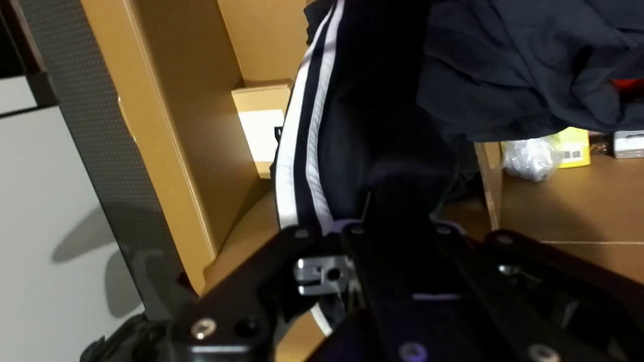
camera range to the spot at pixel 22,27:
5 ft
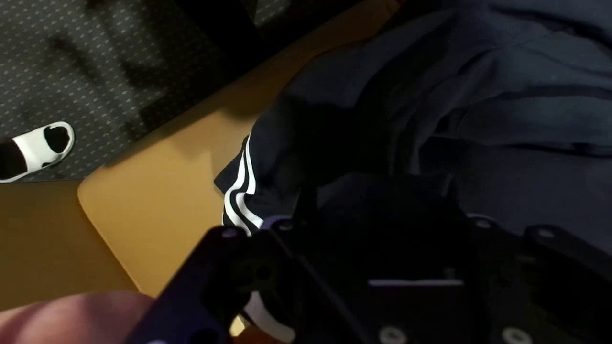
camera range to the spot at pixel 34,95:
3 ft
